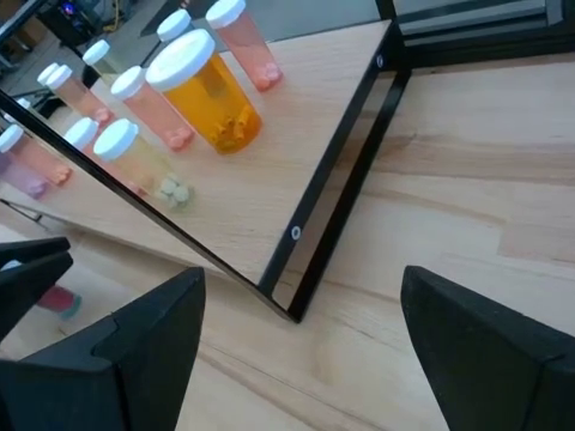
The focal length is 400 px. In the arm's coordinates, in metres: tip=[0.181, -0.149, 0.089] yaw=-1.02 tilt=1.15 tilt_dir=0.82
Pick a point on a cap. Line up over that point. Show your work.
Cap: at (183, 58)
Going straight down, the gripper lands at: (409, 394)
Gap right in the picture ≈ -0.044 m
Gap up in the picture ≈ 0.129 m
Picture right, in the arm's axes = (cos(yaw), sin(yaw)) = (cos(-1.02), sin(-1.02)) = (0.523, -0.852)
Picture up, in the arm's axes = (-sin(yaw), cos(yaw)) = (0.852, 0.523)
Move = gap right * picture right + gap up * picture up = -0.044 * (0.523, -0.852) + 0.129 * (0.852, 0.523) = (0.087, 0.105) m
Target = tip + move = (0.181, -0.149) + (0.087, 0.105) = (0.268, -0.044) m
Length of the move = sqrt(0.087^2 + 0.105^2) = 0.136 m
Lined up to begin with (within 0.02 m)? 0.136 >= 0.02, so no
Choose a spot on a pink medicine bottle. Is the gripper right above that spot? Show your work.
Pink medicine bottle: at (229, 18)
Going straight down, the gripper lands at: (409, 394)
Gap right in the picture ≈ -0.025 m
Gap up in the picture ≈ 0.167 m
Picture right, in the arm's axes = (cos(yaw), sin(yaw)) = (cos(-1.02), sin(-1.02)) = (0.523, -0.852)
Picture up, in the arm's axes = (-sin(yaw), cos(yaw)) = (0.852, 0.523)
Move = gap right * picture right + gap up * picture up = -0.025 * (0.523, -0.852) + 0.167 * (0.852, 0.523) = (0.129, 0.109) m
Target = tip + move = (0.181, -0.149) + (0.129, 0.109) = (0.310, -0.040) m
Length of the move = sqrt(0.129^2 + 0.109^2) = 0.169 m
Lined up (within 0.02 m)? 0.169 >= 0.02, so no
